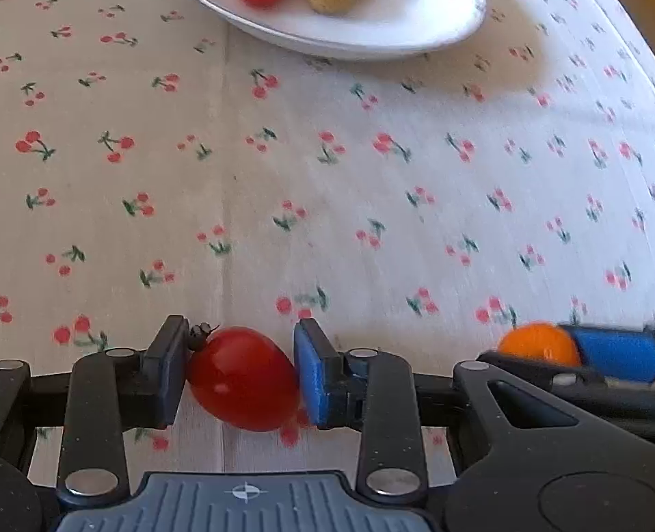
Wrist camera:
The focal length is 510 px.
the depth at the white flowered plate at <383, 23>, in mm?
Seen from the camera, the white flowered plate at <383, 23> lies at a depth of 268 mm.
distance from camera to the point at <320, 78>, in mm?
The point at <320, 78> sits 244 mm from the camera.
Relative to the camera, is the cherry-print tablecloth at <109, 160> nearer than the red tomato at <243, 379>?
Nope.
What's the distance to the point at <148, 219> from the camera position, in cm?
The distance between the lens and the point at <148, 219> is 19.0 cm.
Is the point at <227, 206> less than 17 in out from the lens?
Yep.
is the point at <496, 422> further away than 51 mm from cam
Yep.
